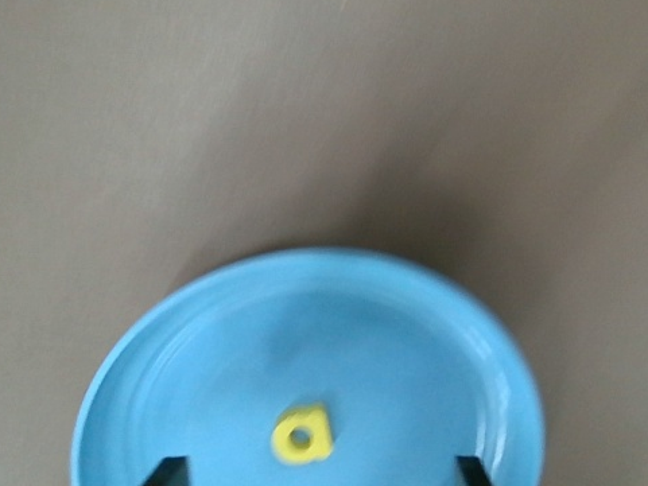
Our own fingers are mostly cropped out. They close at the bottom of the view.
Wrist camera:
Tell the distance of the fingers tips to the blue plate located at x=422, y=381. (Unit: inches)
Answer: 3.2
